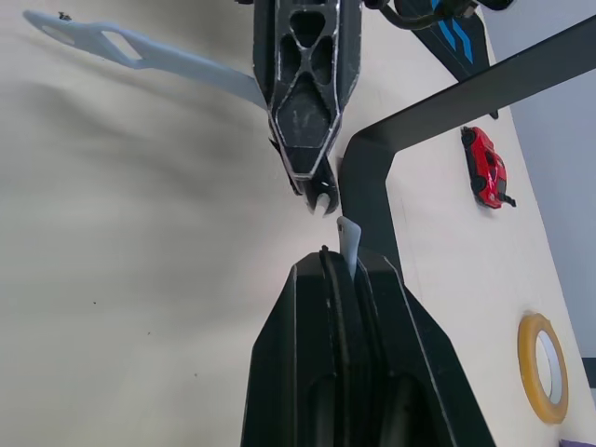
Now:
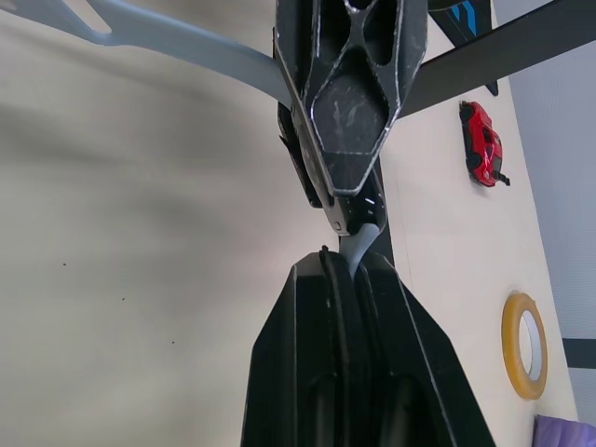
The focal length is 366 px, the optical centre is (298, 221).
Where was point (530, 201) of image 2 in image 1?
[537, 221]
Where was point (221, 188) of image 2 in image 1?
[240, 218]
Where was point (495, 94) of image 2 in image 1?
[495, 117]
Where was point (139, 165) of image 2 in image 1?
[167, 199]
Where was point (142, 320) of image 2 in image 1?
[171, 344]
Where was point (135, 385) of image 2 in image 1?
[166, 405]
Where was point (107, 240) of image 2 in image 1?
[140, 269]
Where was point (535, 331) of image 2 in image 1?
[553, 352]
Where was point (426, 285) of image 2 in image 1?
[438, 307]
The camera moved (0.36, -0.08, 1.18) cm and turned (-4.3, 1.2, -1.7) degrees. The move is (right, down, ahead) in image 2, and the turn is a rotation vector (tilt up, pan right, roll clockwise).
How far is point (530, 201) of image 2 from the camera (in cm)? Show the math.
Same point in image 1: (537, 221)
Lens distortion: small
Corrected for the turn = (537, 221) rotated by (4.3, -1.2, 1.7) degrees = (527, 201)
Shift in x = 527 - 530 = -3 px, too small to triangulate
Depth by eye ≈ 56.5 cm
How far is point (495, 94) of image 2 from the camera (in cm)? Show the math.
Same point in image 1: (495, 117)
Lens distortion: small
Corrected for the turn = (495, 117) rotated by (4.3, -1.2, 1.7) degrees = (493, 94)
Shift in x = 493 - 495 = -2 px, too small to triangulate
Depth by eye ≈ 53.7 cm
